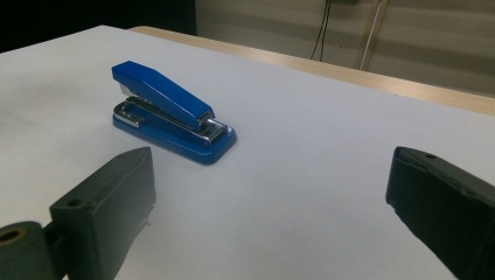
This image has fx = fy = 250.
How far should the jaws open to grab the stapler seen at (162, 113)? A gripper closing on the stapler seen at (162, 113) needs an opening of about 5.6 cm.
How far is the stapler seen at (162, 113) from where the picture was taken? The range from the camera to the stapler seen at (162, 113) is 24.0 cm.
